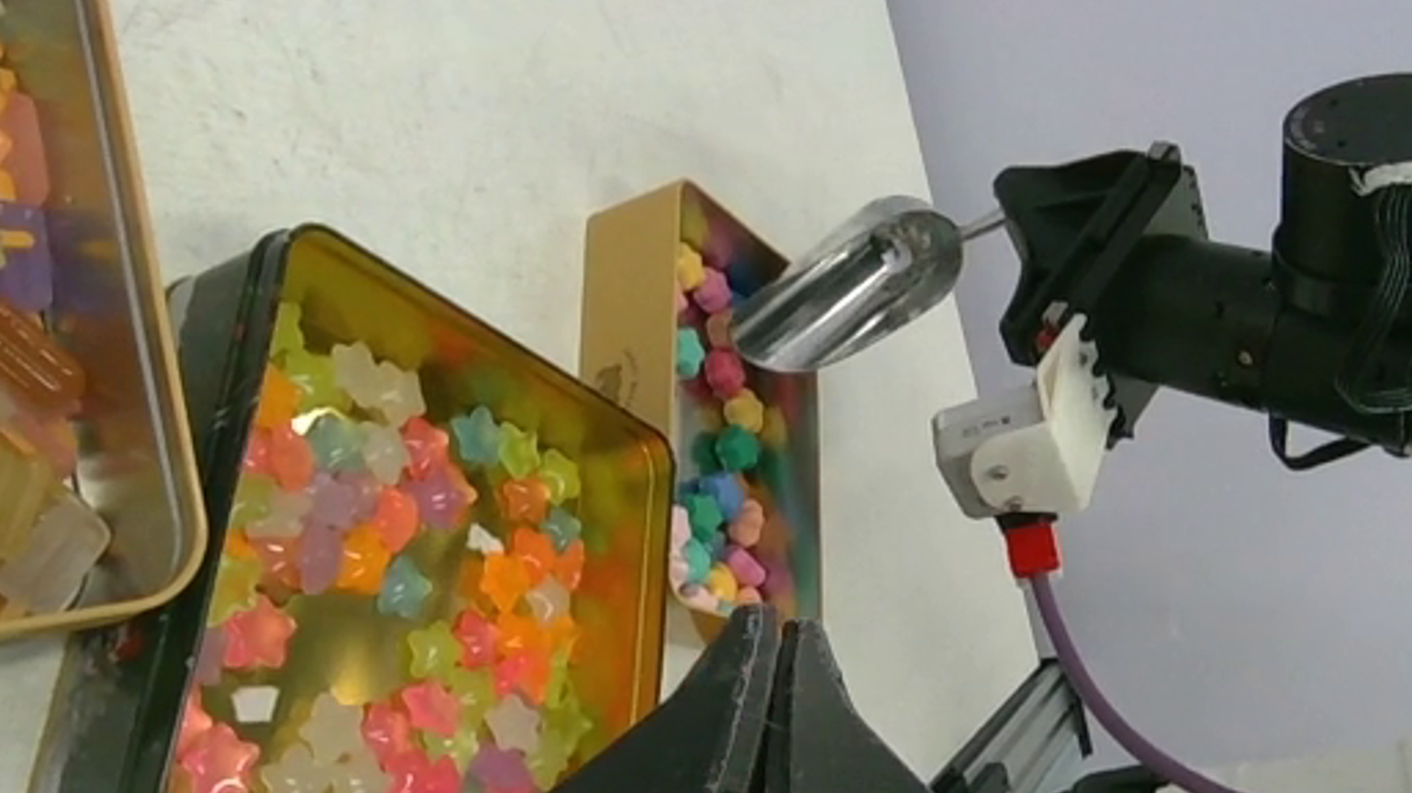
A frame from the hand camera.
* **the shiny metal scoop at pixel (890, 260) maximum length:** 107 millimetres
